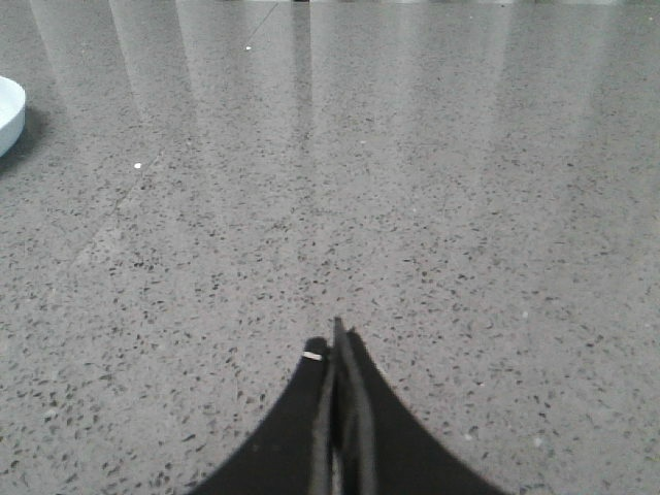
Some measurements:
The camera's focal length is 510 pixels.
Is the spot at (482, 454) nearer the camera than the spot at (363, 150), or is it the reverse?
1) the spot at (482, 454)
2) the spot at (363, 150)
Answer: 1)
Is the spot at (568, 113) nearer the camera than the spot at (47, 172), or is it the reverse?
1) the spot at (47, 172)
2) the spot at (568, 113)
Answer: 1)
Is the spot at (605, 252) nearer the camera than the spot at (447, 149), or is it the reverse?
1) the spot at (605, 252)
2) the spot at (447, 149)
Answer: 1)
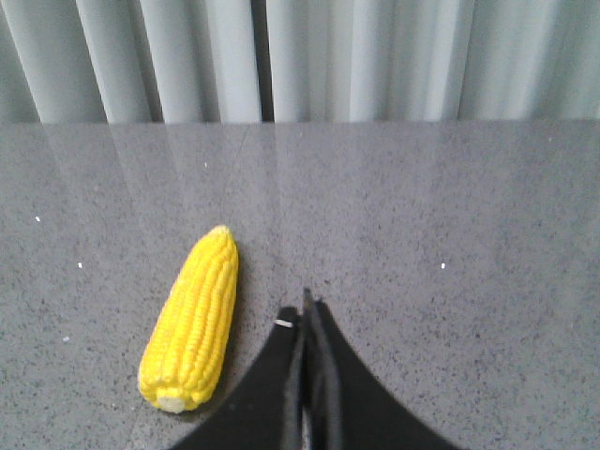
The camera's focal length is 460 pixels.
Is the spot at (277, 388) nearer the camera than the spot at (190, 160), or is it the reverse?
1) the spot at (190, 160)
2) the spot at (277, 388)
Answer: 2)
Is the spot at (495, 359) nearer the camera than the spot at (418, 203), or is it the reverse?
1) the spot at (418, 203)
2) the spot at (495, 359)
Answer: 2)
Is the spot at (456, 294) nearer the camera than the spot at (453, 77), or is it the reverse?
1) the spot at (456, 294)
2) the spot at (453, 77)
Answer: 1)
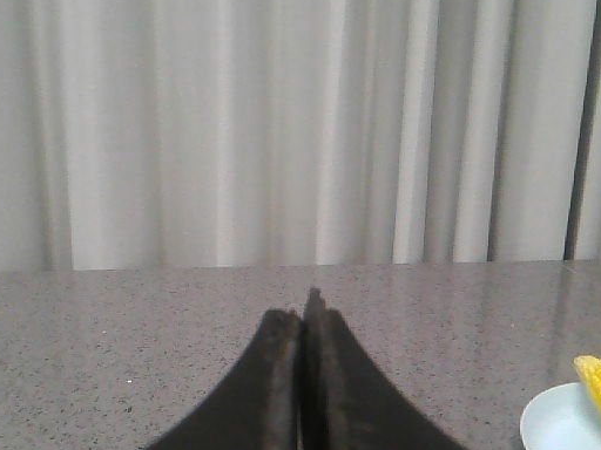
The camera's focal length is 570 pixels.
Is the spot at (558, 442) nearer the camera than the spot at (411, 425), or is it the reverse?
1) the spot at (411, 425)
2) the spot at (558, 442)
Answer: 1)
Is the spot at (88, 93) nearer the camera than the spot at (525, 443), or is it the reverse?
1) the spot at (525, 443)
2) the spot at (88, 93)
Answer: 1)
